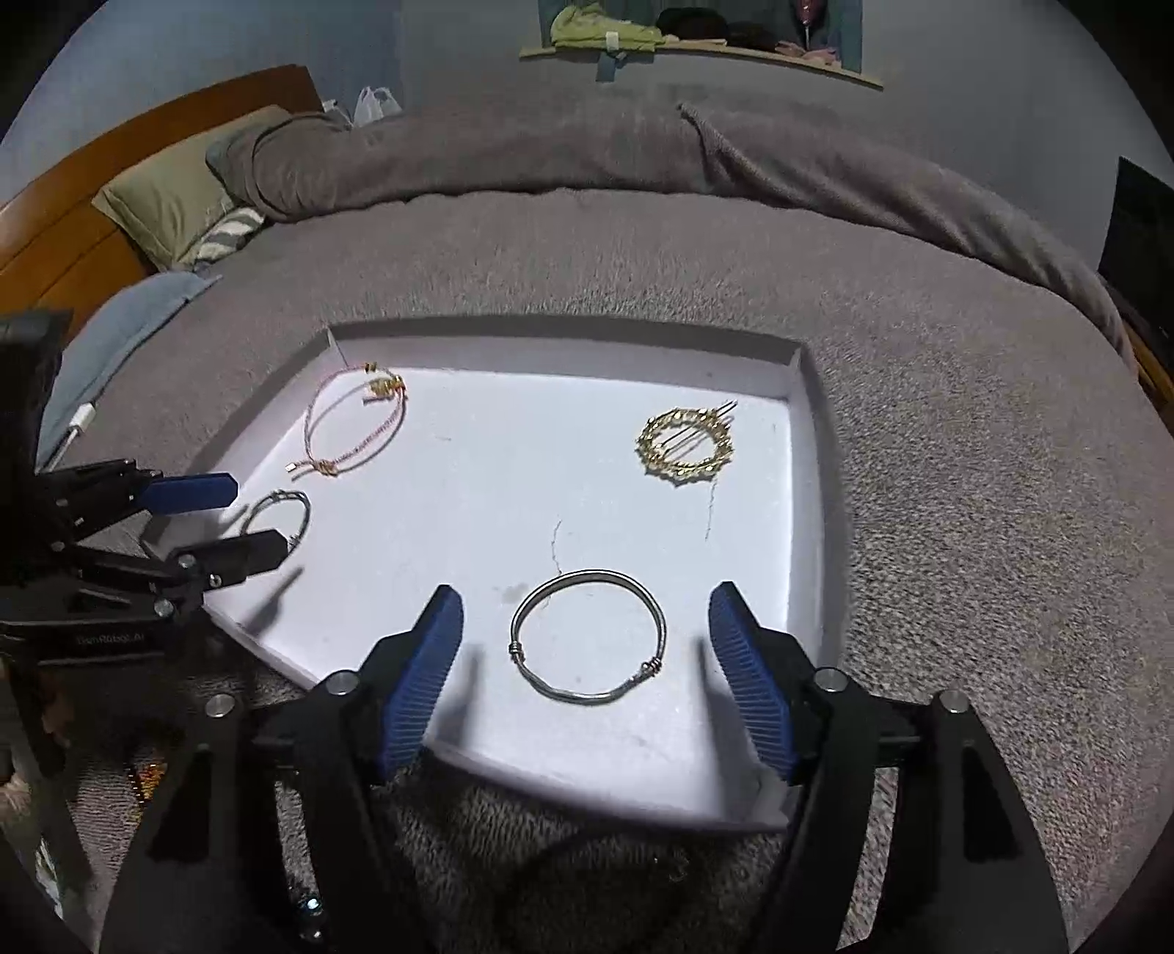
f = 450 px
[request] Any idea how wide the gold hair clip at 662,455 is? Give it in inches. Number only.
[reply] 1.7
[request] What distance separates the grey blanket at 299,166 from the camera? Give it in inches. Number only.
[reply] 25.8
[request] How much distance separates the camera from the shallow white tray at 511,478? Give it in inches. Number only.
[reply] 7.6
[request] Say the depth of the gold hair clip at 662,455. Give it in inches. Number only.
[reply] 7.4
